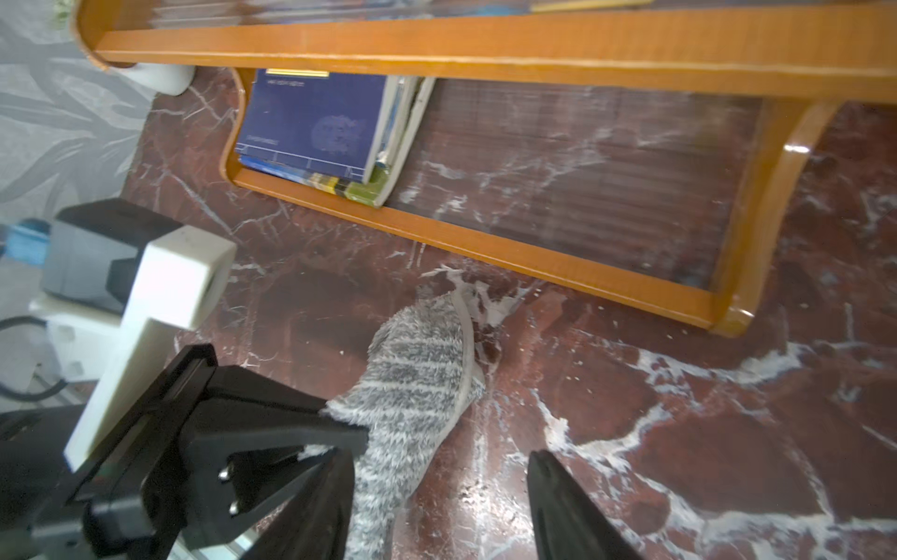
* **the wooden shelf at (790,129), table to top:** 6 centimeters
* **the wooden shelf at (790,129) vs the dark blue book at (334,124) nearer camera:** the wooden shelf
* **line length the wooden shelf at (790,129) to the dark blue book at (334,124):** 32 centimeters
